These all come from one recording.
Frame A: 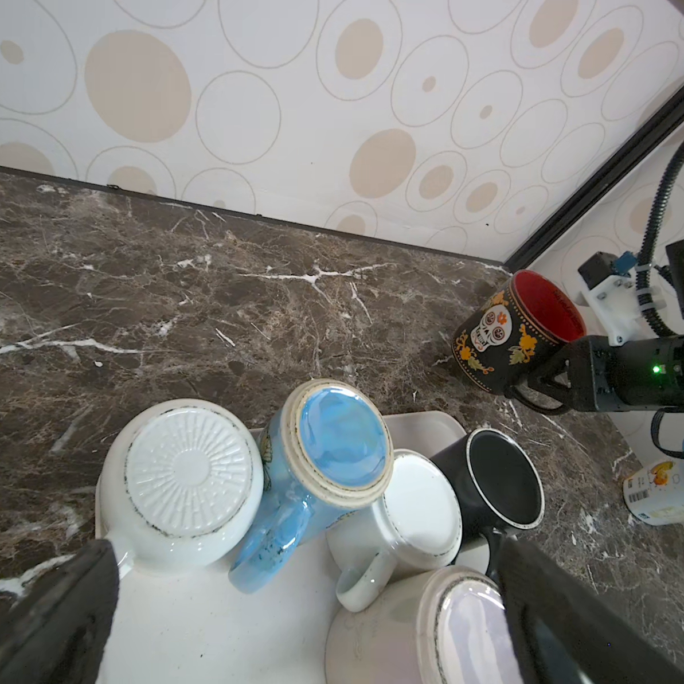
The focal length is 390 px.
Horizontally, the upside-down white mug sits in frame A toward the left.
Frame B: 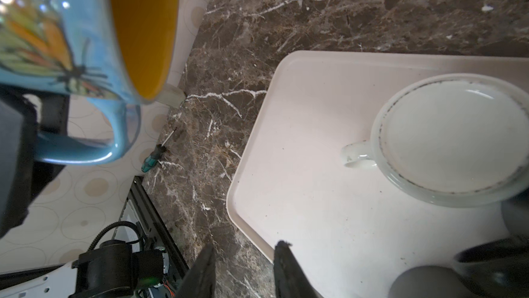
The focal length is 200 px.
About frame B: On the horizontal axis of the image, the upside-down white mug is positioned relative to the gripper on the right.
